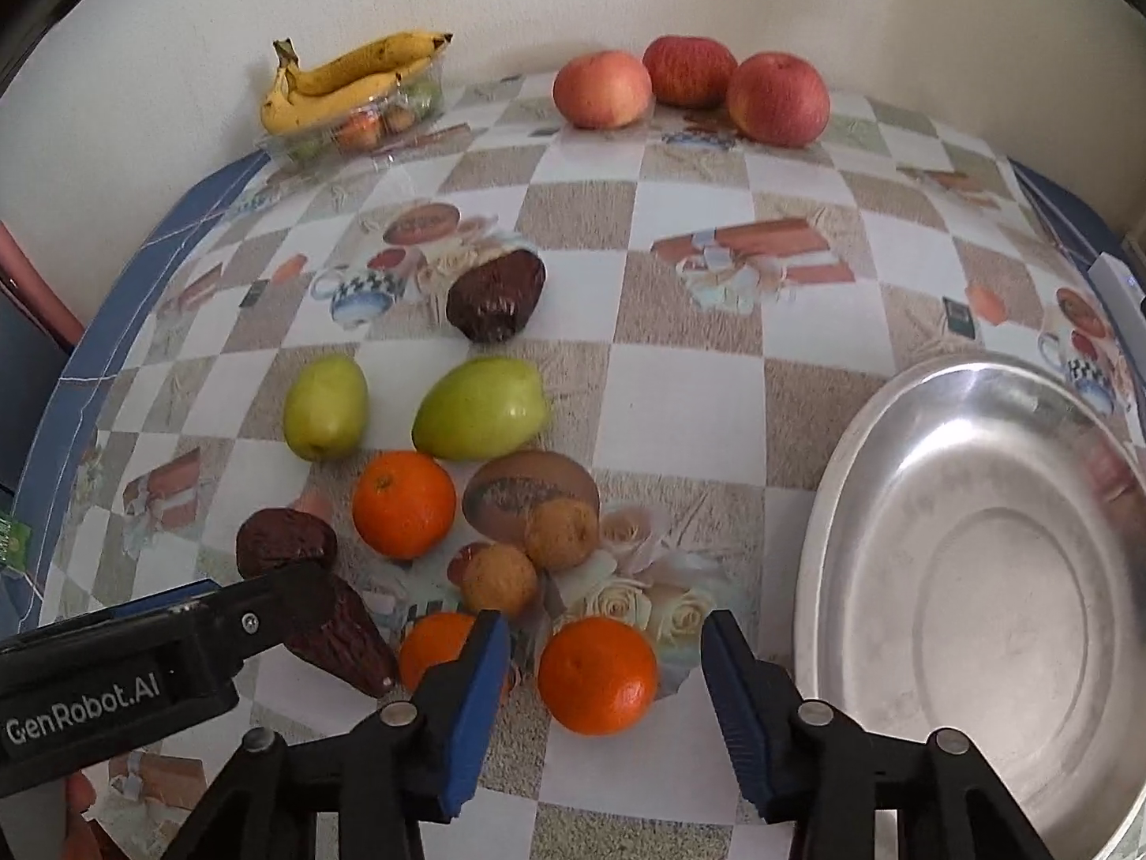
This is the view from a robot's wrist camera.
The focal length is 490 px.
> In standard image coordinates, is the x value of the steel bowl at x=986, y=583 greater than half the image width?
yes
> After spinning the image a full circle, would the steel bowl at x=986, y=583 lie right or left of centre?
right
